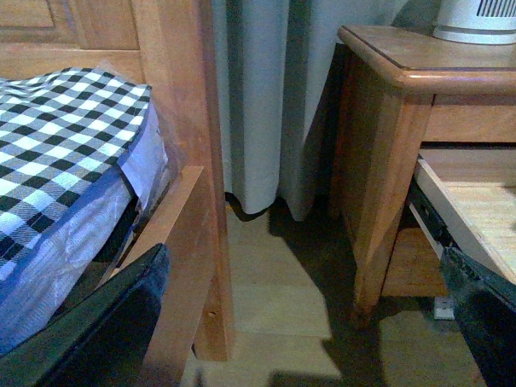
From the end effector fingertips to the checked blanket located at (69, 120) it is 24.1cm.
